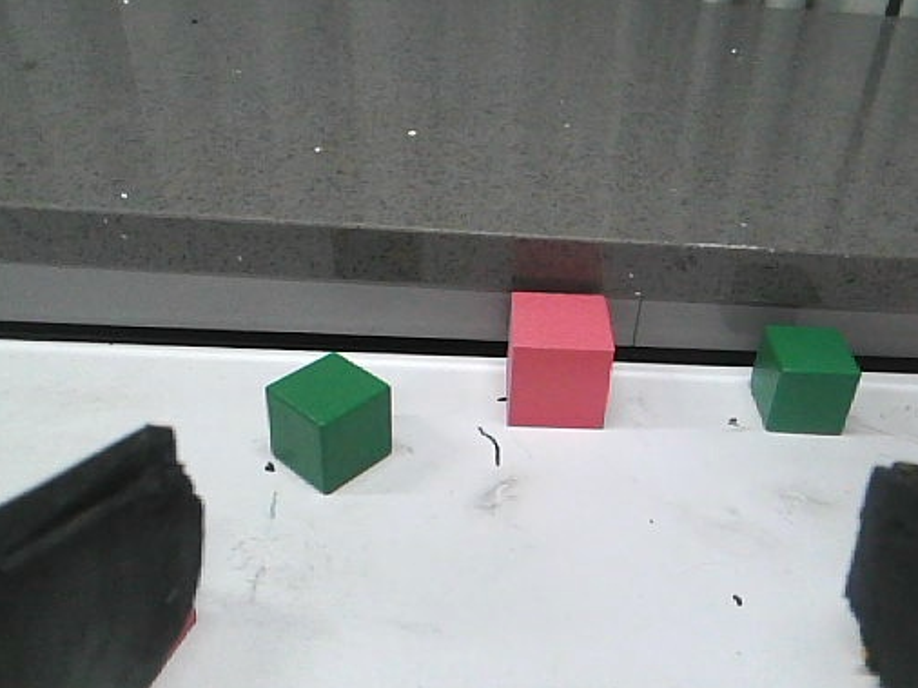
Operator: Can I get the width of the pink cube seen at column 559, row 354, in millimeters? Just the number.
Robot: 60
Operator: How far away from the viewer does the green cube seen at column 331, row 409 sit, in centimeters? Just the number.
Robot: 46.6
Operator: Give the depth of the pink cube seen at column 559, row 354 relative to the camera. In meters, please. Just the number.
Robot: 0.509
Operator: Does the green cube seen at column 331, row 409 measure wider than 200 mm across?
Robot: No.
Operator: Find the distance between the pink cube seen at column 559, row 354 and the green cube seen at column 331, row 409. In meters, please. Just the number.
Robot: 0.130
